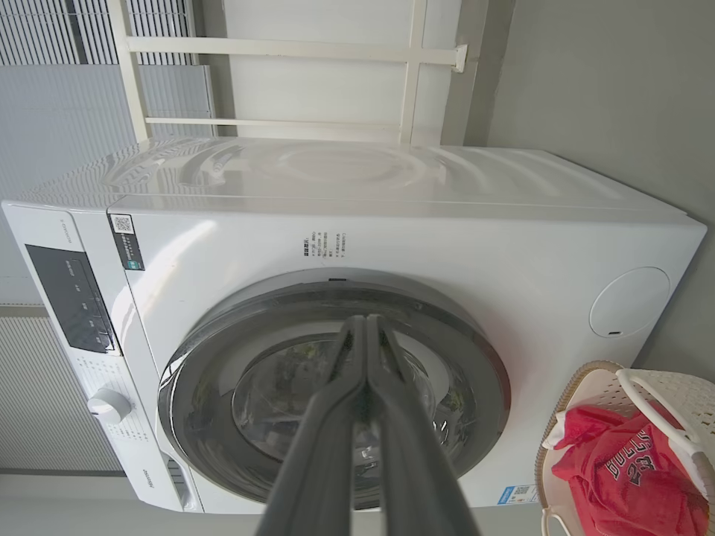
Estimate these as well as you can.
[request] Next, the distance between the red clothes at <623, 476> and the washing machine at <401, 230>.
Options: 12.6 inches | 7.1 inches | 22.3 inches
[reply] 12.6 inches
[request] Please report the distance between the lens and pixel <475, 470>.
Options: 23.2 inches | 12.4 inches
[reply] 23.2 inches
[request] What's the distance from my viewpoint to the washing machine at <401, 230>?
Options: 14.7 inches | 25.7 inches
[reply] 14.7 inches
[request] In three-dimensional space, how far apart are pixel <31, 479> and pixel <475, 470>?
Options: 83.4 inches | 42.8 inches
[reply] 83.4 inches
